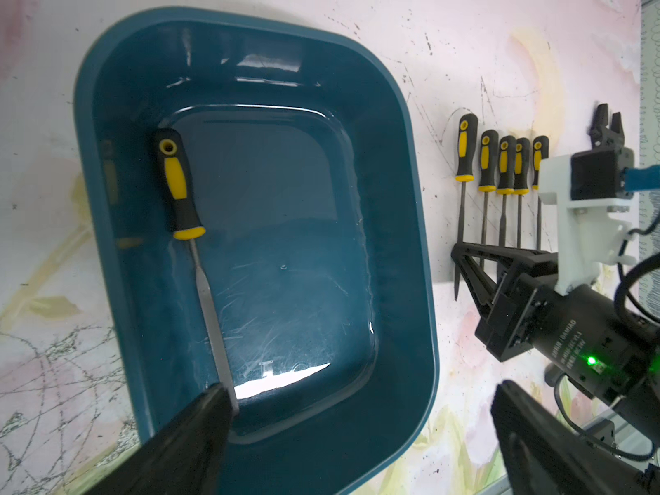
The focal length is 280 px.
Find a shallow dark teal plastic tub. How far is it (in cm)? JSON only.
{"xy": [284, 105], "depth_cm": 19.9}
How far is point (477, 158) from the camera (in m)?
0.312
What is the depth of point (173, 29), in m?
0.121
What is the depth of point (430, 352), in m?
0.198
